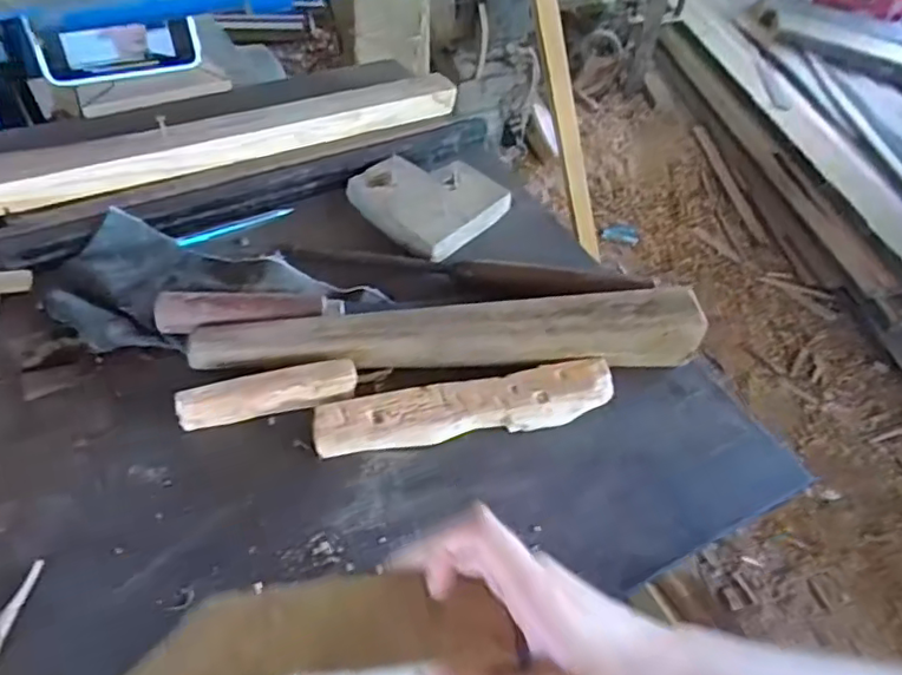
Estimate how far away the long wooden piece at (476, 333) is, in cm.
48.2
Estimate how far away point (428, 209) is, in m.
0.590
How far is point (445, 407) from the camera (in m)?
0.451
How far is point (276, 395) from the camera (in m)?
0.436
